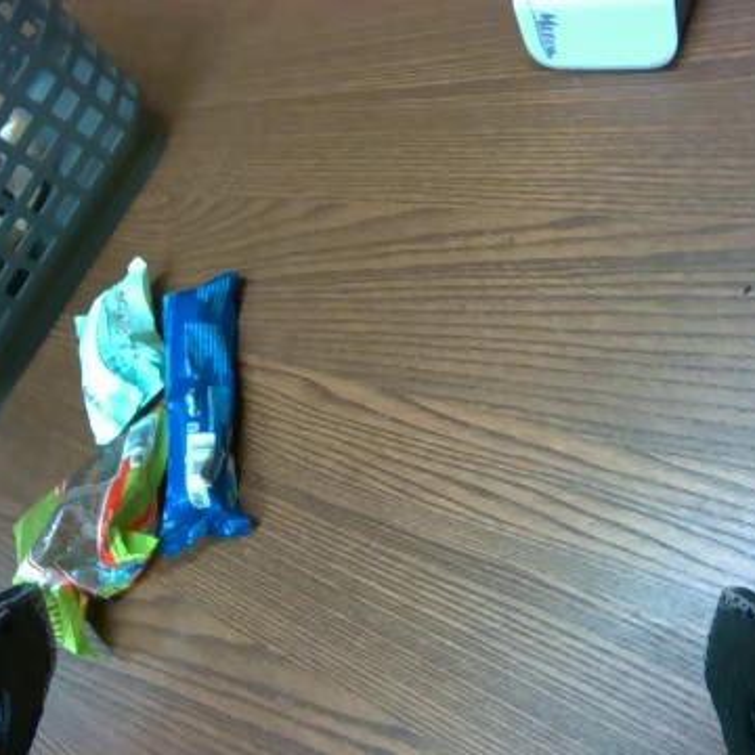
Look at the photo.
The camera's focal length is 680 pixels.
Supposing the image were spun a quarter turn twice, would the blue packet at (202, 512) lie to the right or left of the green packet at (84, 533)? Left.
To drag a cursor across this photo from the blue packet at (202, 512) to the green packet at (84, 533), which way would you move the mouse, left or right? Left.
